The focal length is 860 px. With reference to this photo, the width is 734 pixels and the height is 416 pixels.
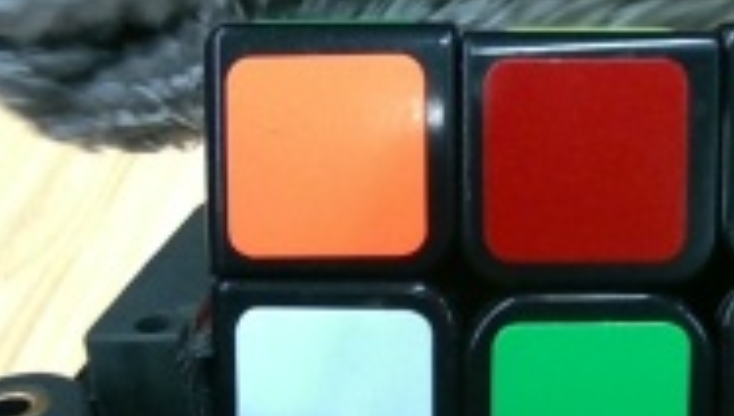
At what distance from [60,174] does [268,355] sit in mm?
273

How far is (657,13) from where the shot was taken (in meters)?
0.099

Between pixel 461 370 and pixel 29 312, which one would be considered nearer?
pixel 461 370

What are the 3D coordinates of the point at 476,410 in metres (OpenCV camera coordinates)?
(0.010, 0.017, 0.072)

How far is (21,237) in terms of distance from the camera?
1.029 ft

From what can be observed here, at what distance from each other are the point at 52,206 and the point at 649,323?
11.13 inches

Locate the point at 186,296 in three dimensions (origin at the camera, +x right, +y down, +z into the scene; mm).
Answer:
(-17, 9, 85)

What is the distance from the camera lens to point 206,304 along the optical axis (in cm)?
8.3

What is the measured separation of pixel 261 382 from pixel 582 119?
3.5 cm

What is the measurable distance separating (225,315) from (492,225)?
0.95 inches

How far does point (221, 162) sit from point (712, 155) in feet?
0.136

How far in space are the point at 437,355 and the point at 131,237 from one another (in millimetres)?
239

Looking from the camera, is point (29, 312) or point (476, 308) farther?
point (29, 312)

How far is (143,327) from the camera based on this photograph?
82 millimetres

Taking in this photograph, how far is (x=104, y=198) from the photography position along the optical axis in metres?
0.312

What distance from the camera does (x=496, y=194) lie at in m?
0.071

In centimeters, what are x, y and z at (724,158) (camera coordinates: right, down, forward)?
(3.0, -0.4, 6.9)

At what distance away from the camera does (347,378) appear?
0.241ft

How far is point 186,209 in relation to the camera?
29.7 centimetres

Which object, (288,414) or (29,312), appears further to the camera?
(29,312)

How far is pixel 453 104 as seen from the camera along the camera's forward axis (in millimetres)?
71
